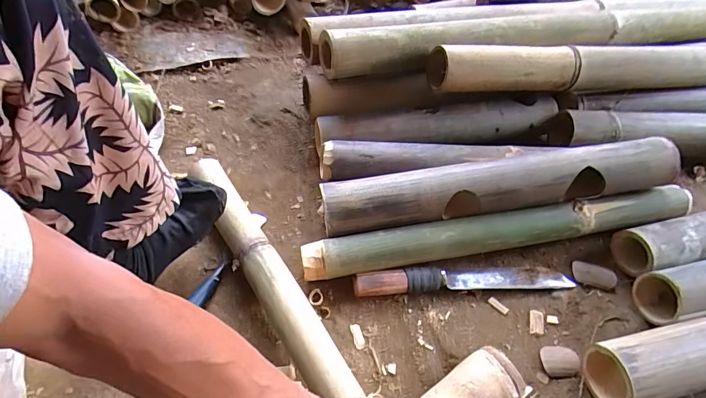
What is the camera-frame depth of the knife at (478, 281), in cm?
63.0
